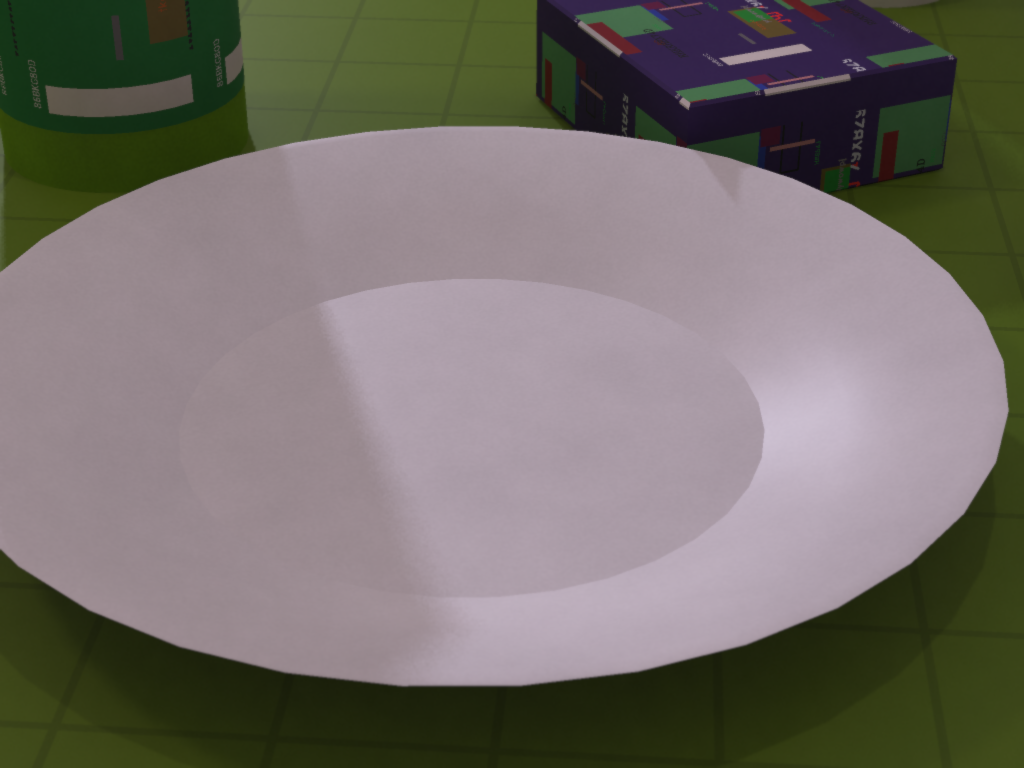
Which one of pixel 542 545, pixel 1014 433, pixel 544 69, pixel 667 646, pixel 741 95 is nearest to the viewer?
pixel 667 646

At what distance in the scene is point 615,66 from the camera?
1.436 feet

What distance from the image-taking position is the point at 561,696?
0.287m

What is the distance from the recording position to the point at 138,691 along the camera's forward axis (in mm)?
288

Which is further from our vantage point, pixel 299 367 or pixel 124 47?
pixel 124 47

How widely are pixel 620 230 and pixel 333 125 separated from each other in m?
0.106

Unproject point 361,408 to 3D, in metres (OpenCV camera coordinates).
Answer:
(-0.028, 0.005, 0.350)

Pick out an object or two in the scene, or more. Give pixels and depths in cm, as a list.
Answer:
- plate (482,406): 35.0 cm

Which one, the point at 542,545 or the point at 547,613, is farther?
the point at 542,545

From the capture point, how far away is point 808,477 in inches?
12.71

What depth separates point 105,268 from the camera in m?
0.371

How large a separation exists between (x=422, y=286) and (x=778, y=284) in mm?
74

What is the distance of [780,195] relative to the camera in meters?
0.392

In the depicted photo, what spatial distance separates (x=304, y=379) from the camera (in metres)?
0.359

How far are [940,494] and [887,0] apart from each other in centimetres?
27.8

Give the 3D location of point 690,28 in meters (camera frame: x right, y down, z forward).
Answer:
(0.043, -0.085, 0.447)

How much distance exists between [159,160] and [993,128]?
8.16 inches

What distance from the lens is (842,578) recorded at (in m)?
0.280
